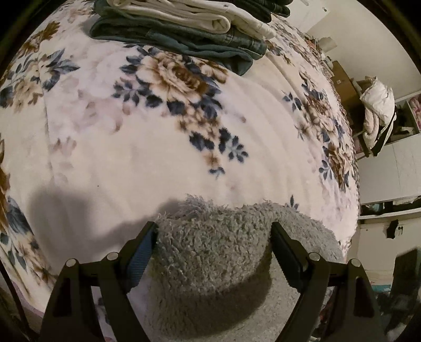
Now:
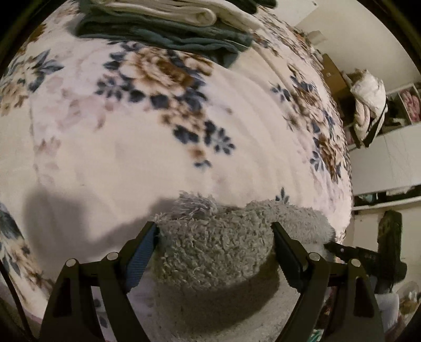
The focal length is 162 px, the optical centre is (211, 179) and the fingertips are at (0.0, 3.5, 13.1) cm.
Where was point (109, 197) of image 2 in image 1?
[123, 199]
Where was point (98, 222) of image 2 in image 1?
[110, 222]
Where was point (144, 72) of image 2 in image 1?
[161, 77]
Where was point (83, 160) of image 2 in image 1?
[99, 162]
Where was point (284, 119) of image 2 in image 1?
[295, 128]
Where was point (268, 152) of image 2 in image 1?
[279, 161]
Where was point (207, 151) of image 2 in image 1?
[221, 158]
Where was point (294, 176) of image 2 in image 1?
[304, 185]
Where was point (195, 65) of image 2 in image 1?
[210, 72]
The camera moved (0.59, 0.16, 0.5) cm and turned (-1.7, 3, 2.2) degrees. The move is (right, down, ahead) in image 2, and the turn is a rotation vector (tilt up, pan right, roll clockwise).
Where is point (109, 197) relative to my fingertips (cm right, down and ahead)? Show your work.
Match in image 1: (123, 199)
Lens distortion: too large to triangulate
Estimated depth ~ 12.7 cm
Right of the camera ~ -9.5 cm
Down from the camera ~ 1.7 cm
Offset = (right, down, depth) - fingertips = (-9.5, 1.7, 12.7) - (0.0, 3.5, 13.1) = (-9.5, -1.8, -0.4) cm
Between the fingers? no
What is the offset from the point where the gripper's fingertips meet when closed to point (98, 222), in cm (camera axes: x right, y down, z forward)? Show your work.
Match in image 1: (110, 222)
Lens distortion: too large to triangulate
Estimated depth ~ 11.9 cm
Right of the camera ~ -10.5 cm
Down from the camera ~ 4.0 cm
Offset = (right, down, depth) - fingertips = (-10.5, 4.0, 11.9) - (0.0, 3.5, 13.1) = (-10.5, 0.5, -1.2) cm
Between the fingers? no
